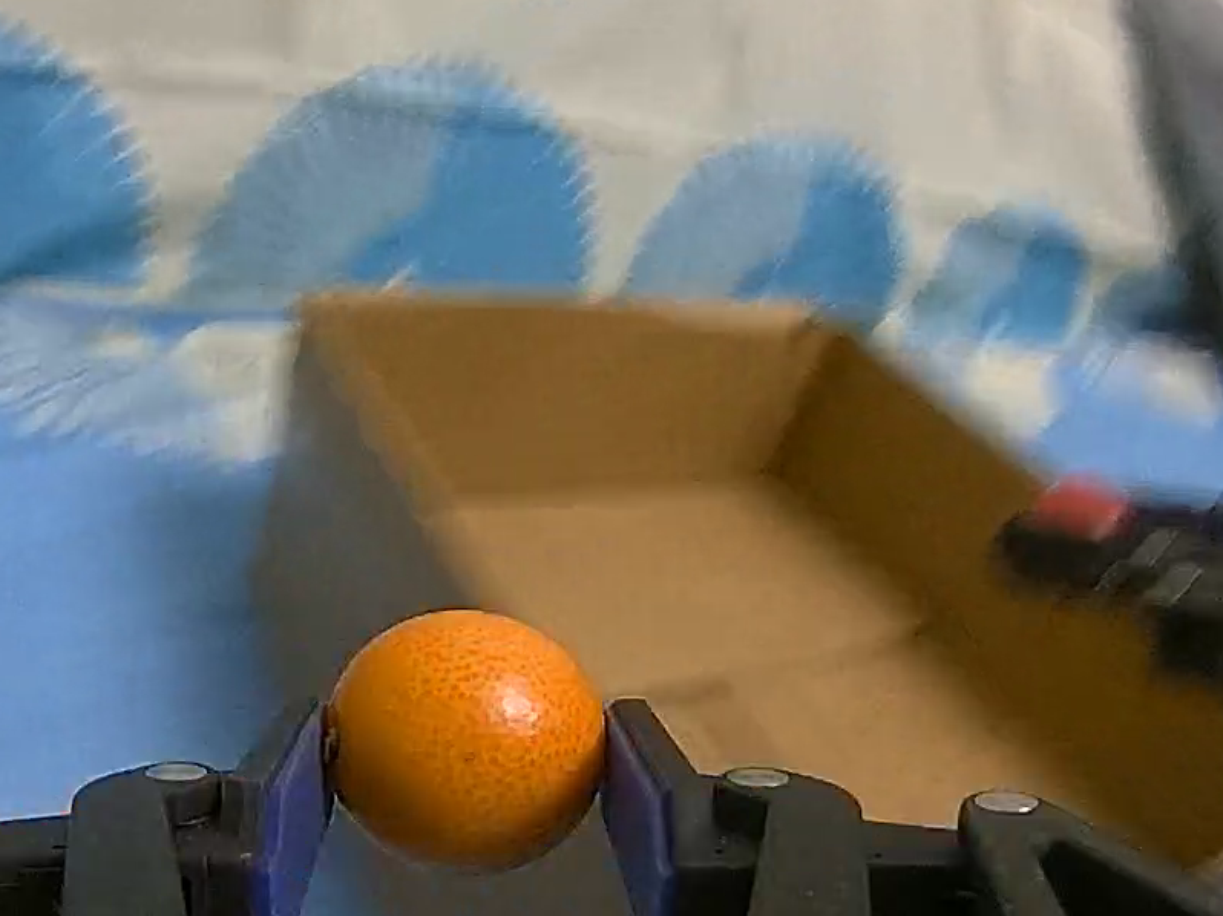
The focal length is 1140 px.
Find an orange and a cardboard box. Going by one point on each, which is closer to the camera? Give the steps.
Orange: at (466, 722), depth ≈ 13.5 cm
Cardboard box: at (730, 507), depth ≈ 56.3 cm
Depths: 13.5 < 56.3
Closer to the camera: orange
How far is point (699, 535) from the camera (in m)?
0.539
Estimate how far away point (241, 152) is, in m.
0.623
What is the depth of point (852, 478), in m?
0.543
